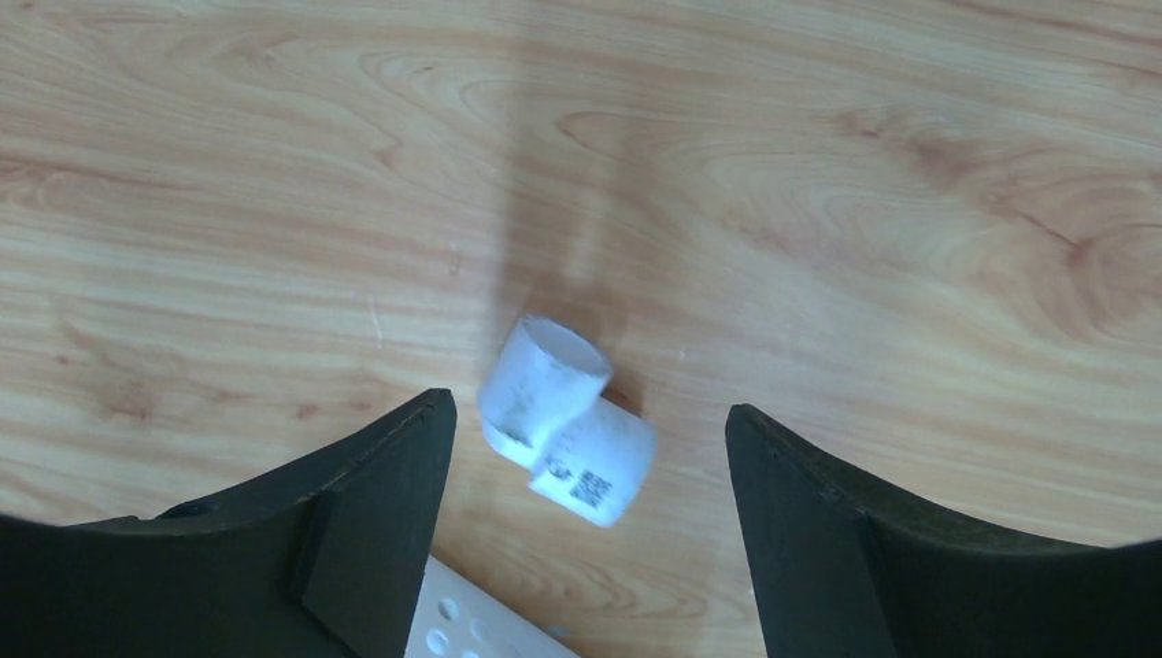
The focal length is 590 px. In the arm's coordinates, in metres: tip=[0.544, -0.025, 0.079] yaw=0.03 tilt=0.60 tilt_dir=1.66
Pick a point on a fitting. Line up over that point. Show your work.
Fitting: at (566, 420)
Spot straight below the gripper: (593, 373)
Error right in the picture ~ -0.007 m
Error up in the picture ~ -0.013 m
Picture right, in the arm's axes = (cos(yaw), sin(yaw)) = (cos(0.03), sin(0.03)) = (1.000, 0.030)
Picture up, in the arm's axes = (-sin(yaw), cos(yaw)) = (-0.030, 1.000)
Move = error right * picture right + error up * picture up = -0.007 * (1.000, 0.030) + (-0.013) * (-0.030, 1.000) = (-0.007, -0.013) m
New position = tip + move = (0.544, -0.025) + (-0.007, -0.013) = (0.537, -0.038) m
Distance to move = sqrt((-0.007)**2 + (-0.013)**2) = 0.015 m
Lined up to begin with (within 0.02 m)? 0.015 < 0.02, so yes
